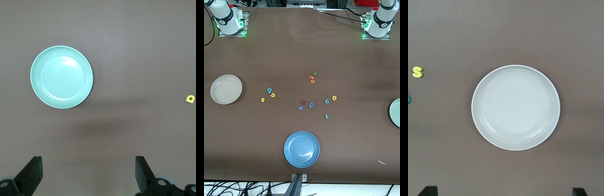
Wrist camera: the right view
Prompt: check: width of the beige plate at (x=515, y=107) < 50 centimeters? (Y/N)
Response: Y

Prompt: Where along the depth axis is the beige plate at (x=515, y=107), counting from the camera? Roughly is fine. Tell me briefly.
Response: The z-distance from the camera to the beige plate at (x=515, y=107) is 21 inches.

